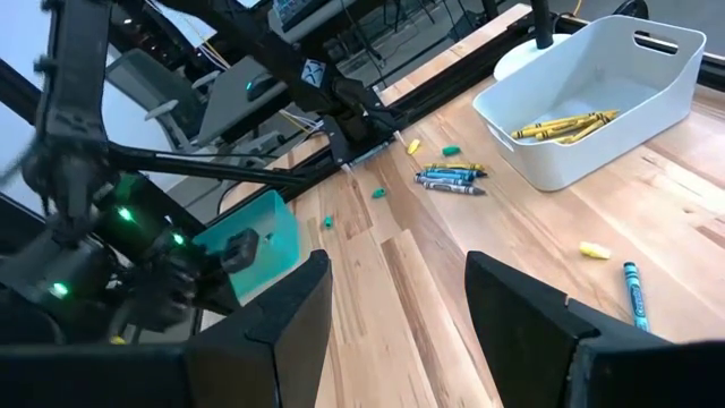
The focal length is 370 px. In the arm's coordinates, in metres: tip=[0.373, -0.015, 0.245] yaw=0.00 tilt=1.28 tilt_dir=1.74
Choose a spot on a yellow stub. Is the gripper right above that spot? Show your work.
Yellow stub: pixel (595, 251)
Going straight down, the gripper lands: below the image
Offset right in the image ≈ 0.090 m
Offset up in the image ≈ 0.159 m
Image right, in the arm's axes = (cos(yaw), sin(yaw)) = (cos(0.00), sin(0.00)) = (1.000, 0.000)
Image up, in the arm's axes = (-sin(yaw), cos(yaw)) = (0.000, 1.000)
Move = offset right · image right + offset up · image up = 0.090 · (1.000, 0.000) + 0.159 · (0.000, 1.000) = (0.090, 0.159) m
Goal = tip + move = (0.373, -0.015) + (0.090, 0.159) = (0.463, 0.144) m
Distance to move = √(0.090² + 0.159²) = 0.183 m
Lined up (within 0.02 m)? 0.183 ≥ 0.02, so no
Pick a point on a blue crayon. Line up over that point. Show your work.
Blue crayon: pixel (630, 268)
Going straight down, the gripper lands: below the image
Offset right in the image ≈ 0.107 m
Offset up in the image ≈ 0.133 m
Image right, in the arm's axes = (cos(yaw), sin(yaw)) = (cos(0.00), sin(0.00)) = (1.000, 0.000)
Image up, in the arm's axes = (-sin(yaw), cos(yaw)) = (0.000, 1.000)
Move = offset right · image right + offset up · image up = 0.107 · (1.000, 0.000) + 0.133 · (0.000, 1.000) = (0.107, 0.133) m
Goal = tip + move = (0.373, -0.015) + (0.107, 0.133) = (0.480, 0.118) m
Distance to move = √(0.107² + 0.133²) = 0.171 m
Lined up before the move (within 0.02 m)? 0.171 ≥ 0.02, so no
